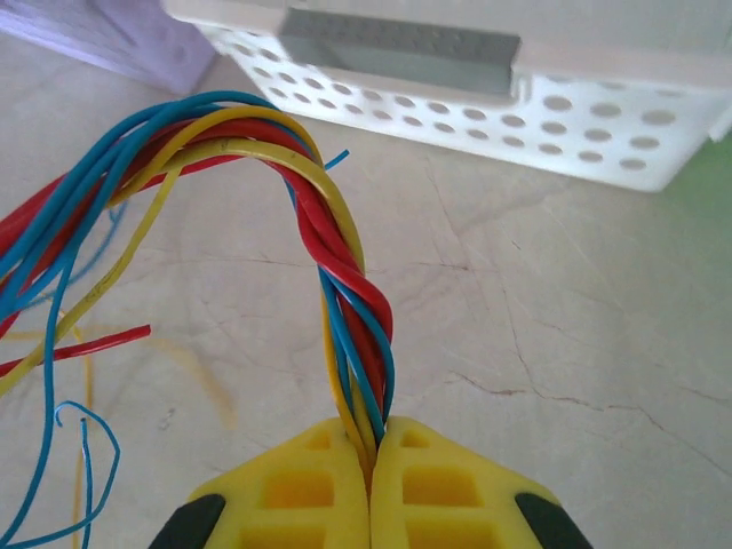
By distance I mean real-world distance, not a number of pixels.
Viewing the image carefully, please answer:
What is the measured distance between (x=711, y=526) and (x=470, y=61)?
0.167 metres

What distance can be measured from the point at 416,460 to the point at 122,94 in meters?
0.313

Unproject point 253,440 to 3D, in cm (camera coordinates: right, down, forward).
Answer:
(-4.8, 7.4, 20.1)

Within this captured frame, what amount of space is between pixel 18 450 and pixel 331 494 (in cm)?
24.9

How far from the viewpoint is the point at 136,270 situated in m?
0.248

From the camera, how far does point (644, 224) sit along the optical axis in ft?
0.584

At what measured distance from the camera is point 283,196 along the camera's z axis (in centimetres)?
23.3

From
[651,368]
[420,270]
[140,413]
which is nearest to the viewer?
[651,368]

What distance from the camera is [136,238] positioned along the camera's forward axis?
0.249 m

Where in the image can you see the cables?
(357, 303)

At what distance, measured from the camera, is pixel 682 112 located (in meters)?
0.126

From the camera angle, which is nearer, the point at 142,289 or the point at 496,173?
the point at 496,173

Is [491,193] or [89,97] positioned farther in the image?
[89,97]

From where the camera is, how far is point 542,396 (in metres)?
0.172

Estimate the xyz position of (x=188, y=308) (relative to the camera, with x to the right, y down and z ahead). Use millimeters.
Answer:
(-89, 17, 231)

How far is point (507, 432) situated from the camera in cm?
17.2

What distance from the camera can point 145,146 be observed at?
0.077 meters

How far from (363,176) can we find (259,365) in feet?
0.341
